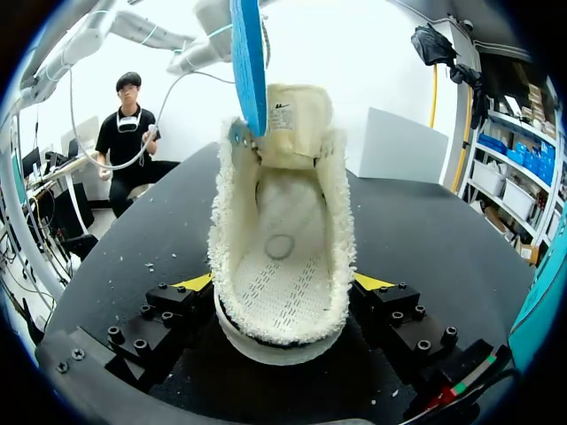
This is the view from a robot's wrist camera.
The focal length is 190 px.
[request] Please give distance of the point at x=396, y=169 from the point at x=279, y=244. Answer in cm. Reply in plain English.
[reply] Measured in 3D, the distance from the point at x=396, y=169 to the point at x=279, y=244 is 34.1 cm.
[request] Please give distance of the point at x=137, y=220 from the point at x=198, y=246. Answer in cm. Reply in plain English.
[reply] Measured in 3D, the distance from the point at x=137, y=220 to the point at x=198, y=246 is 10.3 cm.
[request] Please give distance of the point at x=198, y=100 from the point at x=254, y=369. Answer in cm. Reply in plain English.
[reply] Measured in 3D, the distance from the point at x=198, y=100 to the point at x=254, y=369 is 174.8 cm.
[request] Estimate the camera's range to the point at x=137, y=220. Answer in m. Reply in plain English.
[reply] The point at x=137, y=220 has a depth from the camera of 0.175 m.
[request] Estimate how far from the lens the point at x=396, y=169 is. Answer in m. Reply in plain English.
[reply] From the viewpoint of this photo, the point at x=396, y=169 is 0.348 m away.
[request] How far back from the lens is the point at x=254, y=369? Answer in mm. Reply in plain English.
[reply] The camera is separated from the point at x=254, y=369 by 70 mm.
